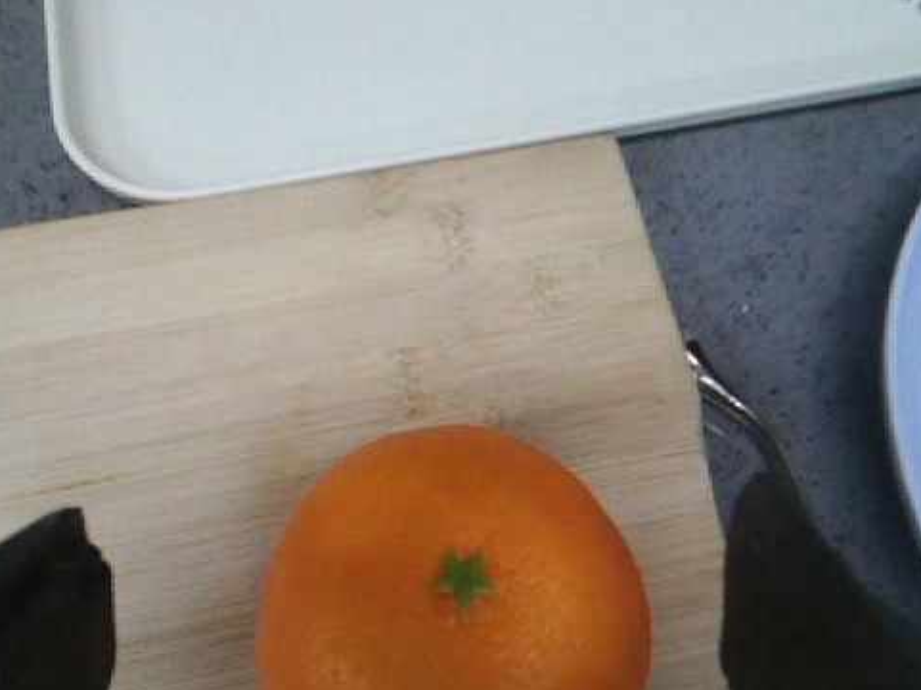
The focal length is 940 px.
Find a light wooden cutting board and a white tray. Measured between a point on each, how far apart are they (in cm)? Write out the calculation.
Light wooden cutting board: at (159, 367), depth ≈ 23.1 cm
White tray: at (205, 77), depth ≈ 27.6 cm
Difference in the image plane ≈ 8.5 cm
Depth difference = 27.6 − 23.1 = 4.5 cm
Straight-line distance = √(difference in the image plane² + depth difference²) = √(8.5² + 4.5²) = 9.6 cm
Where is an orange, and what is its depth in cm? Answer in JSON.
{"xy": [452, 639], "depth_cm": 15.9}
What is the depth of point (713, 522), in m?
0.22
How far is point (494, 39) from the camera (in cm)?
28.2
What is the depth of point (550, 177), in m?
0.25
